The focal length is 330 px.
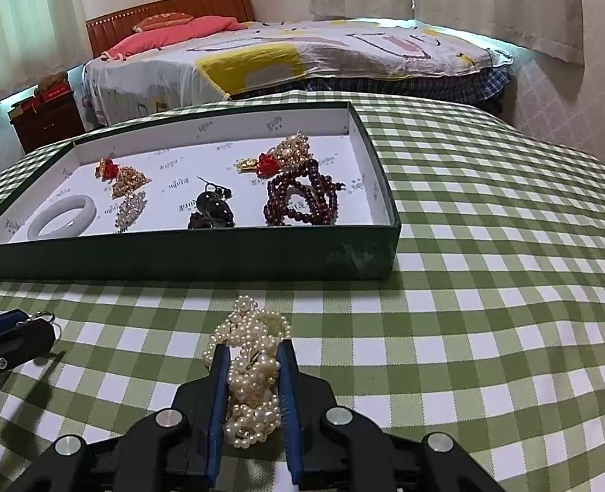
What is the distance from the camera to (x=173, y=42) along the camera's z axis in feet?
5.50

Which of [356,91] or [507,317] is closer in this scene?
[507,317]

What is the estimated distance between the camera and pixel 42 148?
552 mm

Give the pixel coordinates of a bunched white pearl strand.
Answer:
(254,381)

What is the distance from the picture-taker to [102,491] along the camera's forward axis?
50 millimetres

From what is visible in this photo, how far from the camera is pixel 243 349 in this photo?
12.3 centimetres

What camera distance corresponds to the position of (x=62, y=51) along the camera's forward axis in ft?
5.08

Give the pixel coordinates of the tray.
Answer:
(186,265)

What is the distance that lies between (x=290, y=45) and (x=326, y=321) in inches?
24.49

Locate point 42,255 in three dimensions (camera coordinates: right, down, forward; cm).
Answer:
(-16.3, 0.3, 16.4)

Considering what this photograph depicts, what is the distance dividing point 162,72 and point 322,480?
2.482 feet

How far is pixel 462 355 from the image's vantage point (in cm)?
13.4

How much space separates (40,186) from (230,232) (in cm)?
27.8

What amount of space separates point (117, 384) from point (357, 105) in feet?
1.60

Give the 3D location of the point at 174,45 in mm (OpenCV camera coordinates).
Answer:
(-699, -1217, 1607)

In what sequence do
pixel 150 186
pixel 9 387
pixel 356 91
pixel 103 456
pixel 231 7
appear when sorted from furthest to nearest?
1. pixel 231 7
2. pixel 356 91
3. pixel 150 186
4. pixel 9 387
5. pixel 103 456

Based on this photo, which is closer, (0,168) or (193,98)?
(193,98)

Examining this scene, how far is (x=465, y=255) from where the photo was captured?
0.18 m

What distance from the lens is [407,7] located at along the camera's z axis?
1.38 metres
